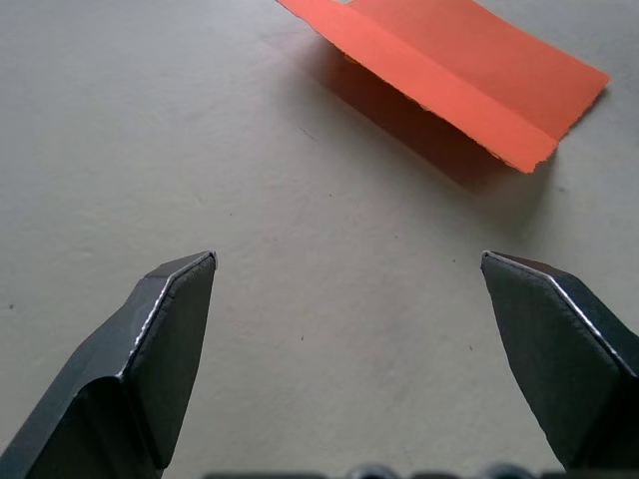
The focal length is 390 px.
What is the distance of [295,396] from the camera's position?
0.13m

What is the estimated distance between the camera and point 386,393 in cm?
13.0

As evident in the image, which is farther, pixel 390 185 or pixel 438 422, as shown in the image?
pixel 390 185

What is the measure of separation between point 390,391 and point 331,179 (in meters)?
0.09

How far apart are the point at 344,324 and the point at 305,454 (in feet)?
0.14

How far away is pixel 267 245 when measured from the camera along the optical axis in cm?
15.4

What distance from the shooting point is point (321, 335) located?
0.454ft

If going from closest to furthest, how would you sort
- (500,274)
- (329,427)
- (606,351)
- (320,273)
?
(606,351) < (500,274) < (329,427) < (320,273)

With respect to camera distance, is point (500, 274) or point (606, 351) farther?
point (500, 274)

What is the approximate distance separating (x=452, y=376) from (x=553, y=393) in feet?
0.21

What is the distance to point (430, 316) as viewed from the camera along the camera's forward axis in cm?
14.3

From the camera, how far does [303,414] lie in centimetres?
12.4

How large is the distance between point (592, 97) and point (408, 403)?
0.18 m

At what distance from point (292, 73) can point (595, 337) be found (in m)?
0.17

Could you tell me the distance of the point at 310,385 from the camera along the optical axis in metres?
0.13

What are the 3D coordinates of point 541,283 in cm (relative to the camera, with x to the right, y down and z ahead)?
(4.4, 0.9, 7.8)

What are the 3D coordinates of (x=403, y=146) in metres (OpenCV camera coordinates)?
(0.039, -0.042, 0.179)

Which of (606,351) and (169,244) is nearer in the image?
(606,351)

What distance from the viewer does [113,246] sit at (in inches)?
5.86

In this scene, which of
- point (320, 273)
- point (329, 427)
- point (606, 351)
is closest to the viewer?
point (606, 351)

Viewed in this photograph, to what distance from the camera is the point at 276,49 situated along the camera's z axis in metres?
0.20

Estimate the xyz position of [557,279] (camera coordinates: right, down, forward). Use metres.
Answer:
(0.047, 0.008, 0.077)
